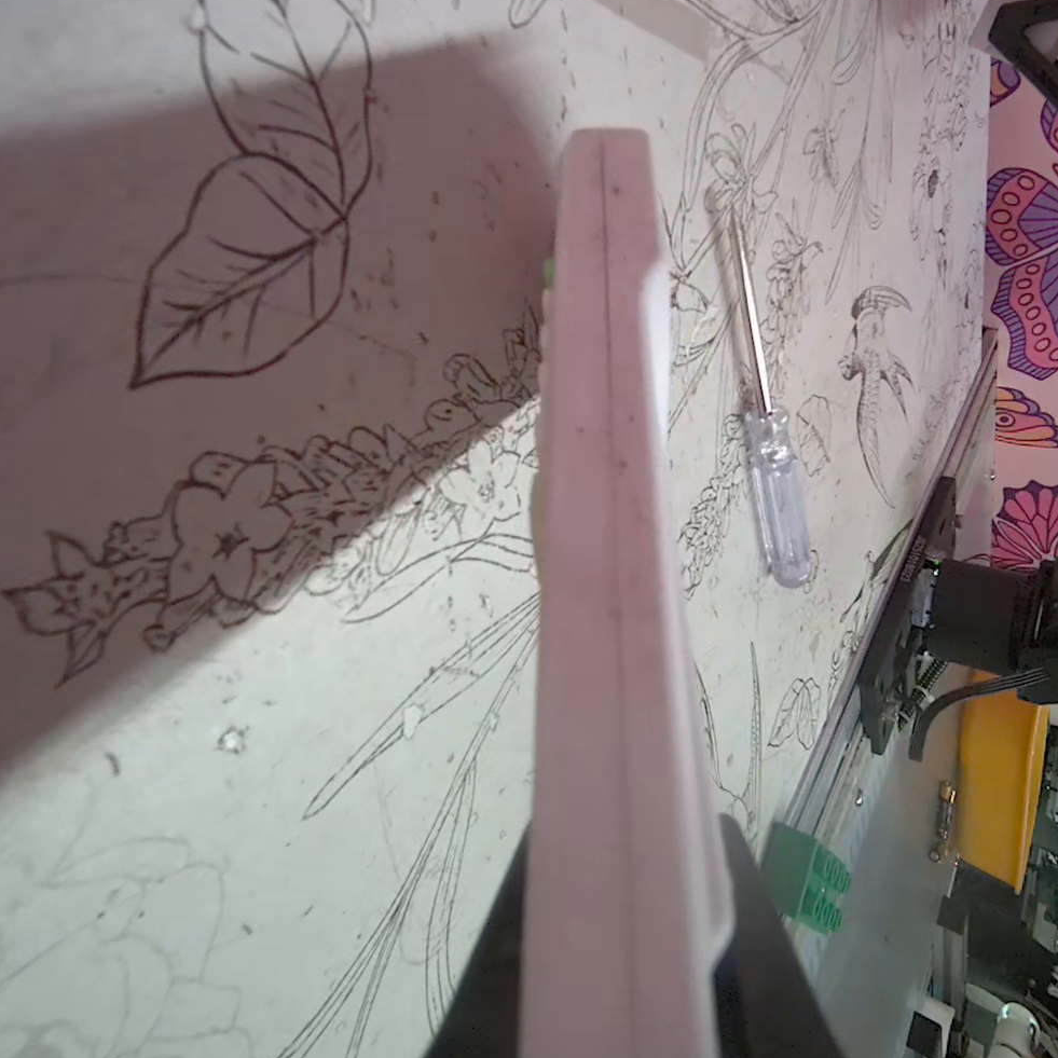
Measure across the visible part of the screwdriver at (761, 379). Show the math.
Real span ≈ 13.6 cm
Opposite edges: (736, 227), (796, 588)
Span in pixels = √((796 - 736)² + (588 - 227)²) = 366 px
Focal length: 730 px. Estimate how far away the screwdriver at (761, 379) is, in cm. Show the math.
Depth = focal length × real span / span in pixels = 730 × 13.6 / 366 = 27.1 cm
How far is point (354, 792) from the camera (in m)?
0.137
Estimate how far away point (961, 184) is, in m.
0.505
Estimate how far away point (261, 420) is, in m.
0.113
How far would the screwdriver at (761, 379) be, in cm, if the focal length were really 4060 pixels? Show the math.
Depth = focal length × real span / span in pixels = 4060 × 13.6 / 366 = 150.9 cm
